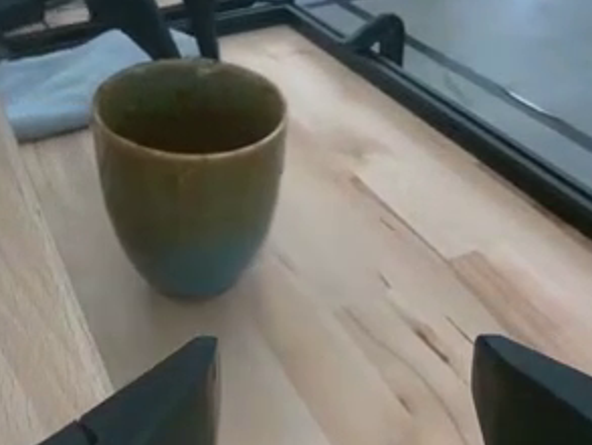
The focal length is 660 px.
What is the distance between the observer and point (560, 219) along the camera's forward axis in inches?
17.87

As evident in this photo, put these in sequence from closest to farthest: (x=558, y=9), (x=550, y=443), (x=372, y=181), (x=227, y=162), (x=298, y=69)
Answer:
1. (x=550, y=443)
2. (x=227, y=162)
3. (x=372, y=181)
4. (x=298, y=69)
5. (x=558, y=9)

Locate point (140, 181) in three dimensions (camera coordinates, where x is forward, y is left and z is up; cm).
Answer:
(32.1, 7.6, 2.0)

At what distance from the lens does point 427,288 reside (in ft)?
1.31

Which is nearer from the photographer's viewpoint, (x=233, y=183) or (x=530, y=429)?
(x=530, y=429)

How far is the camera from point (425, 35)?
121.39 inches

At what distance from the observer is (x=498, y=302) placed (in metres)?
0.39

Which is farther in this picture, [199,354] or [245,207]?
[245,207]

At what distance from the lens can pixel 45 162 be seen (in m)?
0.53

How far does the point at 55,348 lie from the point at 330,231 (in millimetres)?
298

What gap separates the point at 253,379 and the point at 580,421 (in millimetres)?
285

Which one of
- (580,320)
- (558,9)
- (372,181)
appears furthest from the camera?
(558,9)

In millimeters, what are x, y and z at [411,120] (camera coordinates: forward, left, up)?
(572, -99, 88)

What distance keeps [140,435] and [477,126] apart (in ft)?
1.64

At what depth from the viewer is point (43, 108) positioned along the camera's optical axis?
0.57 metres

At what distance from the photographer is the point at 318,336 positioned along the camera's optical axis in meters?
0.37

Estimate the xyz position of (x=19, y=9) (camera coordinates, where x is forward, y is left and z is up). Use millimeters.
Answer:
(363, 153, 118)

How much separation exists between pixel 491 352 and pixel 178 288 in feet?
0.97

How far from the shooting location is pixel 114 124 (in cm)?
35.5

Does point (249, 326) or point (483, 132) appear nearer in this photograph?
point (249, 326)

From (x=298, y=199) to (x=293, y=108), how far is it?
14.5cm

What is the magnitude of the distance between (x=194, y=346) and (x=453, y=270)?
33.4 centimetres

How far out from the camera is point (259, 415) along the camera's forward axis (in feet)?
1.07
